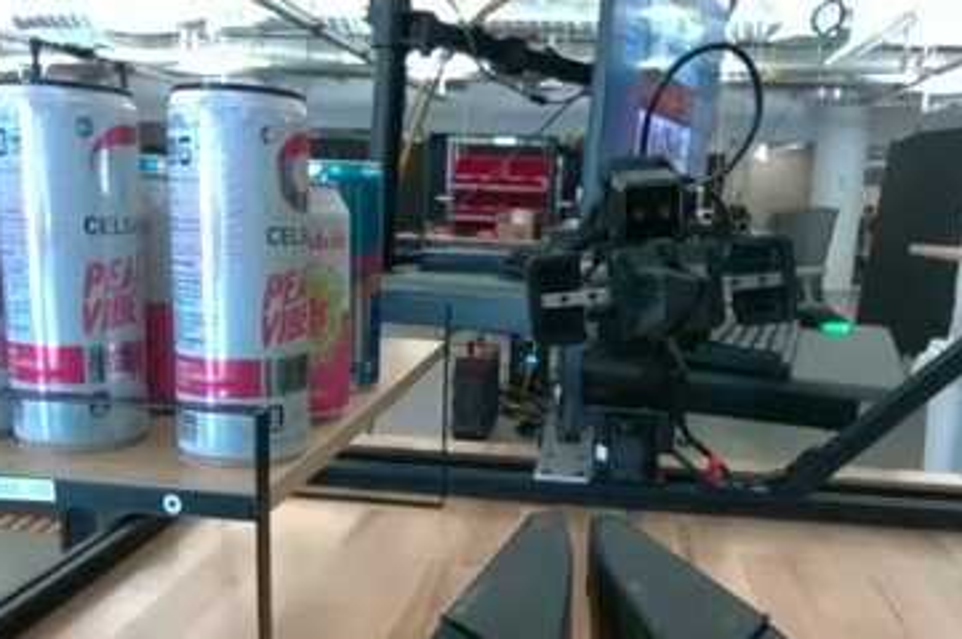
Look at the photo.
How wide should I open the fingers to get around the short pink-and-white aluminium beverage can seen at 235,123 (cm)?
5.3

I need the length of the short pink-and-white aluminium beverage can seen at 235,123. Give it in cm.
14.9

